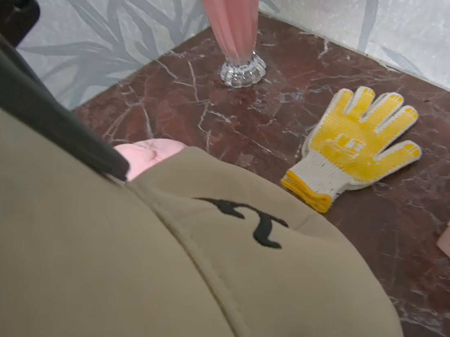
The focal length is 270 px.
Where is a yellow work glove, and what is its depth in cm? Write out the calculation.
Location: (348, 159)
Edge pixels: (316, 126), (390, 173)
Span in the image = √((390 - 316)² + (173 - 126)²) = 88 px
Actual span ≈ 12.8 cm
Depth = focal length · actual span / span in the image = 270 · 12.8 / 88 = 39.3 cm
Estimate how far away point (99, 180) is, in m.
0.081
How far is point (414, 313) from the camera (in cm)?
29.5
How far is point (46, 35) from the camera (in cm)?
55.2
